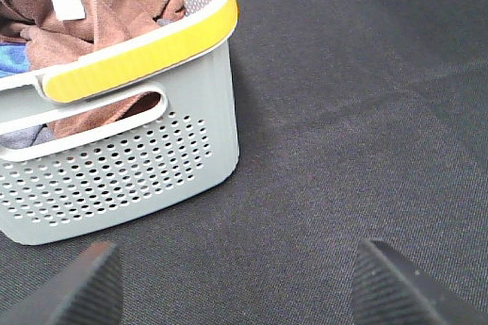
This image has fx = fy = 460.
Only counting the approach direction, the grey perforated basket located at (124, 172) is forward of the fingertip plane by 24.4 cm.
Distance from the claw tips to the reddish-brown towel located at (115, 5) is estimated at 45.0 cm.
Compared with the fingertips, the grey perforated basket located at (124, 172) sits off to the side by 8.6 cm to the left.
